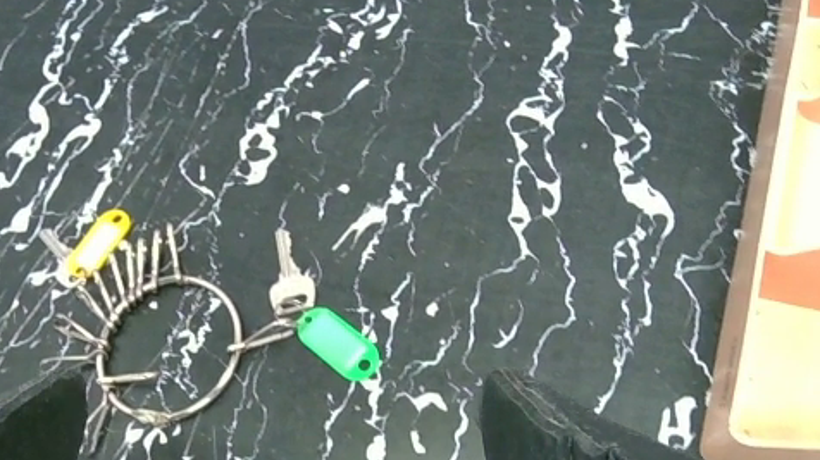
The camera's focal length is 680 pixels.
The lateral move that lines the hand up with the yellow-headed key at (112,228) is 0.112 m left.
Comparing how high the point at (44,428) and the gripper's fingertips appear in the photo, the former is lower.
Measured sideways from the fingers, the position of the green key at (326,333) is 0.014 m right.
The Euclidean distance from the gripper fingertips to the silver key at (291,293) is 0.215 m.
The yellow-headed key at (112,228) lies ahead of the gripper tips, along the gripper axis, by 0.214 m.
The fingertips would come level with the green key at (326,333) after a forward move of 0.126 m.
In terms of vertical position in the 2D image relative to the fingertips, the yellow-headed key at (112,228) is further up.
